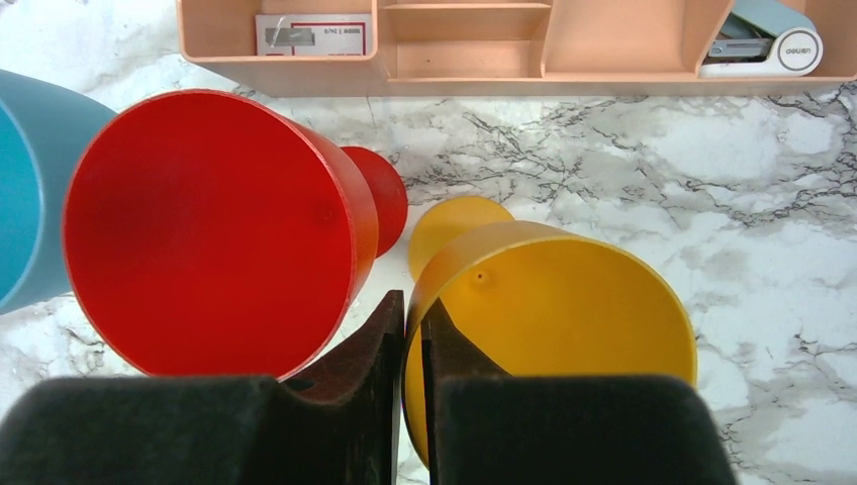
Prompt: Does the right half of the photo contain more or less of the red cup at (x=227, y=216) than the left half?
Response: Less.

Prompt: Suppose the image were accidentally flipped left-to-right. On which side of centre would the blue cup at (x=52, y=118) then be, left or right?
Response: Right.

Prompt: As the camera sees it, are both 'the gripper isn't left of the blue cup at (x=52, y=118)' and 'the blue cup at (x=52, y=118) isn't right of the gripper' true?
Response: Yes.

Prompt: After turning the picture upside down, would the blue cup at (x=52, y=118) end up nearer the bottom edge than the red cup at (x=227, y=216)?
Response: Yes.

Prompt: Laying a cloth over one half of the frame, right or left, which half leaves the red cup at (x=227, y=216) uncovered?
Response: Right.

